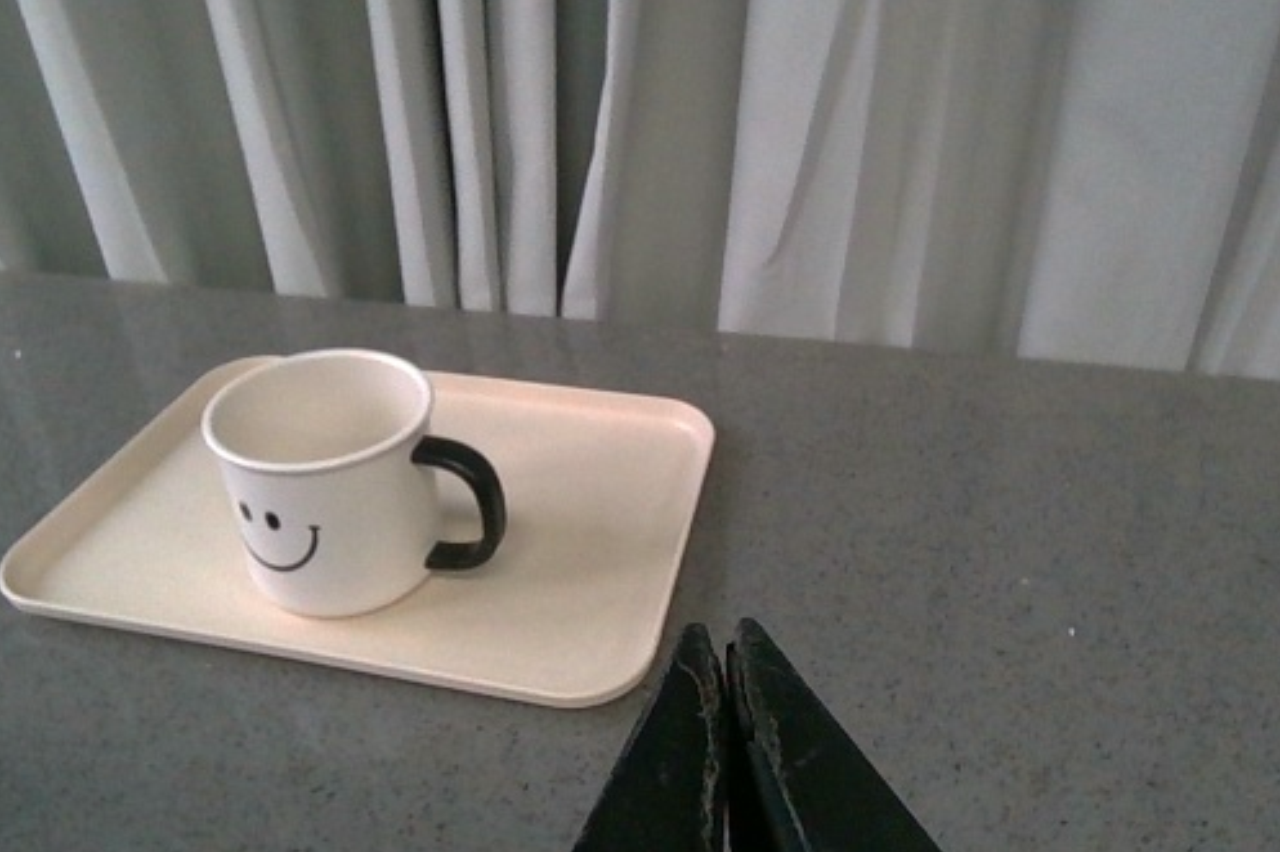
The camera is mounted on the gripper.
Tapping the mug at column 320, row 487 on its right edge sends it which way, away from the centre or toward the centre of the image?
=> Away from the centre.
Moving the mug at column 320, row 487 away from the photo's centre by pulling: which side is the puller on, right or left?
=> Left.
